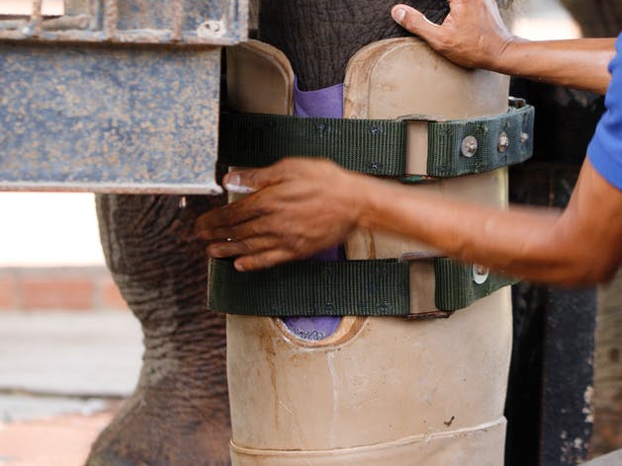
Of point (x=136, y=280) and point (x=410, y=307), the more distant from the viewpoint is point (x=136, y=280).
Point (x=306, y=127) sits 2.10 m from the camera.
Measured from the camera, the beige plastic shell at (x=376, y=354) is 2.12 m away.
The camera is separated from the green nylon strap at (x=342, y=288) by 2.11 m.
